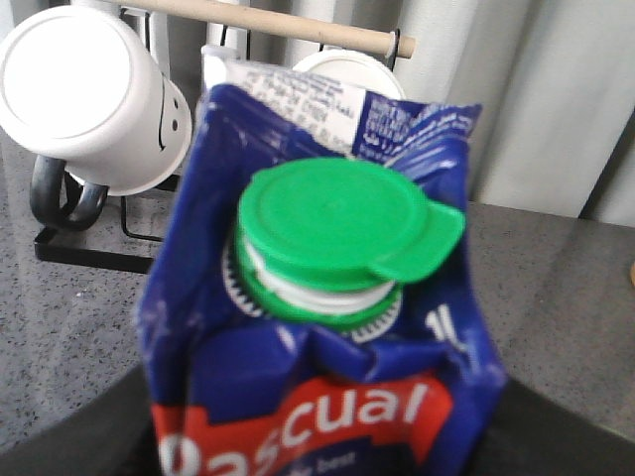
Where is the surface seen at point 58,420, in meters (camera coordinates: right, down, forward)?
(-0.132, 0.104, 0.249)

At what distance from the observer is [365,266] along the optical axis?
0.063m

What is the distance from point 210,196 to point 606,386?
339 millimetres

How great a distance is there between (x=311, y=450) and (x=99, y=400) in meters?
0.033

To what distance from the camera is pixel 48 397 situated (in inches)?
10.24

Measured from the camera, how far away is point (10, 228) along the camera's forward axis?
380 mm

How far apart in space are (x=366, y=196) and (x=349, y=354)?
0.023 m

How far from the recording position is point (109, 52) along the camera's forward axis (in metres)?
0.262

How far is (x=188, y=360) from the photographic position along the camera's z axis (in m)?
0.062

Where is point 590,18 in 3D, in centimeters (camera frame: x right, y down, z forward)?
(24.9, -18.1, 44.8)

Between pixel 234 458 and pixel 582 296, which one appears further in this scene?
pixel 582 296

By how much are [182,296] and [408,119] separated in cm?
5.1

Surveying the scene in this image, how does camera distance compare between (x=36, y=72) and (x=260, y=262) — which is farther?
(x=36, y=72)

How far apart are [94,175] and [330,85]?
21.9 centimetres

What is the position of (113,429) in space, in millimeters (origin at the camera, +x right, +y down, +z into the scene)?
(-28, 29, 67)

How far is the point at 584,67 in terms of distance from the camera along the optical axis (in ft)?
1.538

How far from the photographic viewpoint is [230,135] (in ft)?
0.258

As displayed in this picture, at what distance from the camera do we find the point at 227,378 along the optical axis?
2.37 inches

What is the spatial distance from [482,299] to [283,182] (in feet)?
1.133

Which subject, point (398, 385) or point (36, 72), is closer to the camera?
point (398, 385)

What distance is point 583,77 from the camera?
0.473 meters

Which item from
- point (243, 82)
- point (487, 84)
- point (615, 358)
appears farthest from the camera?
point (487, 84)

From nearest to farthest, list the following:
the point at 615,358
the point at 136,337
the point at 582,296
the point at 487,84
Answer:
the point at 136,337 < the point at 615,358 < the point at 582,296 < the point at 487,84
